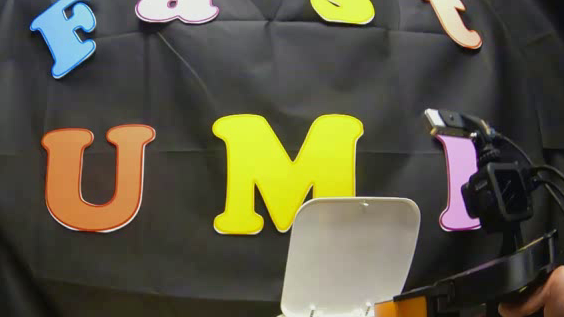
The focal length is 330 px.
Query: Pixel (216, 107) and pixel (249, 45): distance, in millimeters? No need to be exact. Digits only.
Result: 225
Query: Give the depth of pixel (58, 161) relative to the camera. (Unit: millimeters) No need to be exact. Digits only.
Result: 712
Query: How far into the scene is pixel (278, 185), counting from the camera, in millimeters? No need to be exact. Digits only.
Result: 781
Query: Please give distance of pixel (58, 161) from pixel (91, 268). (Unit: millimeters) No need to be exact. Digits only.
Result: 358
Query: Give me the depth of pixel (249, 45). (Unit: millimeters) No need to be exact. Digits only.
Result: 828
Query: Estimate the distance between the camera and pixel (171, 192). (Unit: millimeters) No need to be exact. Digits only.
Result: 750
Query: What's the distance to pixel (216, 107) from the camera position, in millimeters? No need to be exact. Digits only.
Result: 790
